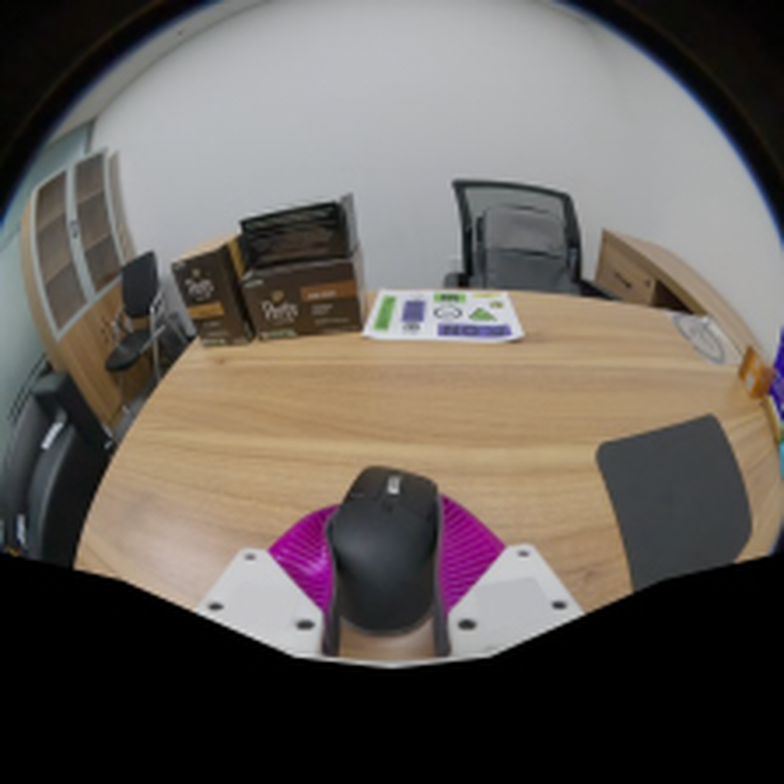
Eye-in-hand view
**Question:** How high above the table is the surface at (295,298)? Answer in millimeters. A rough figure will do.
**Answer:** 58 mm

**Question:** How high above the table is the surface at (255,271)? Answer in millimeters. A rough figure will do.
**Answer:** 99 mm

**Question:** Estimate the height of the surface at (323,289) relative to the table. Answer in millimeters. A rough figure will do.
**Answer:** 65 mm

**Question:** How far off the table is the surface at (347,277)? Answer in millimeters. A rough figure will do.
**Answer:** 77 mm

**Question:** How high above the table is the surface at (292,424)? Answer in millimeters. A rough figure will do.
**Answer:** 0 mm

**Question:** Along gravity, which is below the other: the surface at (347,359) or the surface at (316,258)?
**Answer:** the surface at (347,359)

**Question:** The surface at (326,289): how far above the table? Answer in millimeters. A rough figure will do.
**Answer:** 64 mm

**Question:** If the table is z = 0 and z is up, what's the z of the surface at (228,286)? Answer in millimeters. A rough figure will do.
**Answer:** 93 mm

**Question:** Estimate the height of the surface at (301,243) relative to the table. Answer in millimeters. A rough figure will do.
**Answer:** 124 mm

